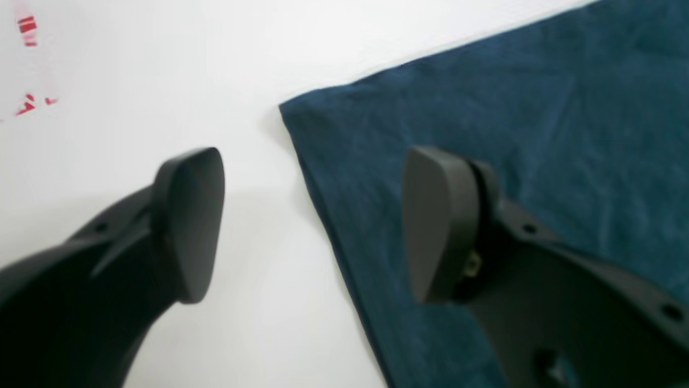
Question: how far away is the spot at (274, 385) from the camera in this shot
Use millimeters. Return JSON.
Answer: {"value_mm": 180}

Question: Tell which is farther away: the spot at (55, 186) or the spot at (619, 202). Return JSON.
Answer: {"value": "spot at (55, 186)"}

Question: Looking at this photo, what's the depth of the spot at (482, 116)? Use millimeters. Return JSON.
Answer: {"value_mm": 158}

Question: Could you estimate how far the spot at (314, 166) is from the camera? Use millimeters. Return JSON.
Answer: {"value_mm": 167}

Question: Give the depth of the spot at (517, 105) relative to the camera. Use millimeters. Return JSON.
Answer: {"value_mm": 157}

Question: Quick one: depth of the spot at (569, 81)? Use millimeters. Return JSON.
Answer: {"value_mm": 154}

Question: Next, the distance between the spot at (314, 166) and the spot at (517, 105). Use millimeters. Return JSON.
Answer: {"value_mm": 91}

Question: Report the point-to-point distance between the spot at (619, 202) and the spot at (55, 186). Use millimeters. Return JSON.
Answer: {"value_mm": 268}

